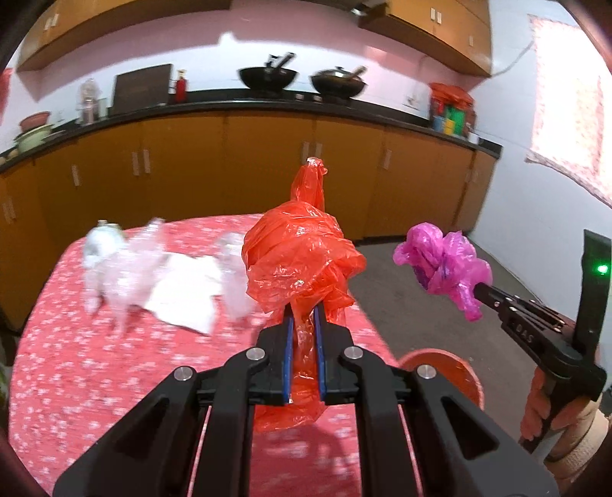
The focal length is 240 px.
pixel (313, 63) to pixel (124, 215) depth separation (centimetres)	31.7
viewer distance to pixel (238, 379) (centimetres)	6.1
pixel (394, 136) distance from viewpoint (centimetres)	105.7
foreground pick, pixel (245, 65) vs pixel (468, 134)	pixel (245, 65)
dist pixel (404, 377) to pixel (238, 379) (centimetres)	5.5
